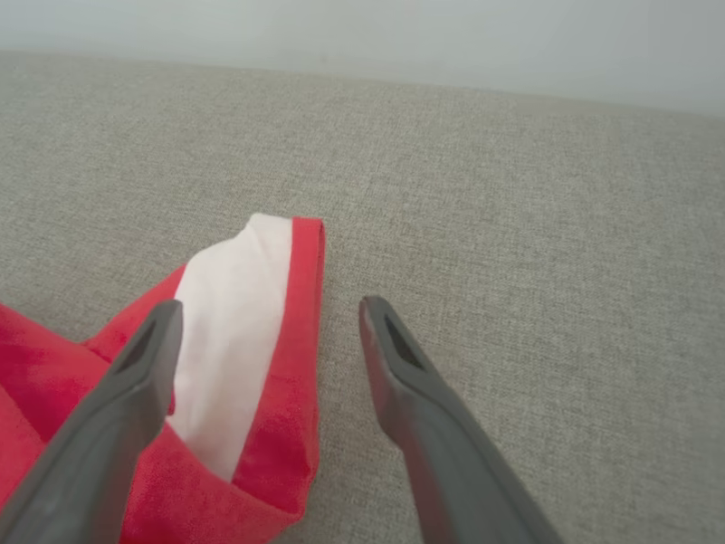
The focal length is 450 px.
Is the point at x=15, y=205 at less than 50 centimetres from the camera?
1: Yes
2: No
1
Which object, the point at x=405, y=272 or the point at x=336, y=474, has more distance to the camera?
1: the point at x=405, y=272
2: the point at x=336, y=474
1
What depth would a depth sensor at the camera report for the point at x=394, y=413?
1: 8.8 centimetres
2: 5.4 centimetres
1
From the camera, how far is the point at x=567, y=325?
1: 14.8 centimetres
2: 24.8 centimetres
1
